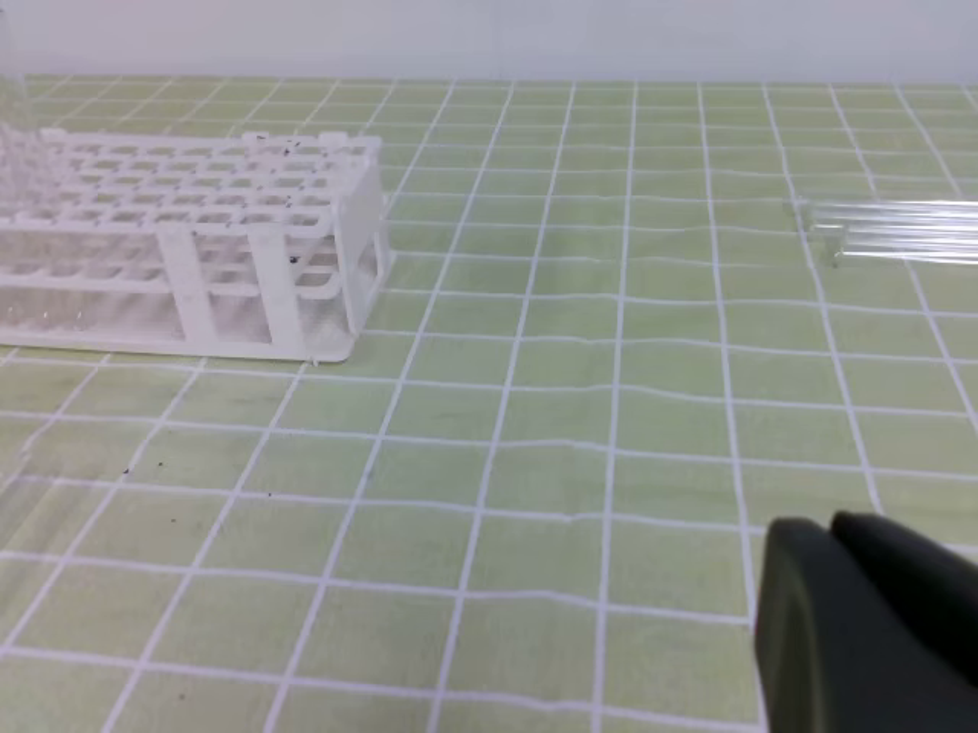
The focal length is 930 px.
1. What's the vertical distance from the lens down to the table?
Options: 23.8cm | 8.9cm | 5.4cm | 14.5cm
23.8cm
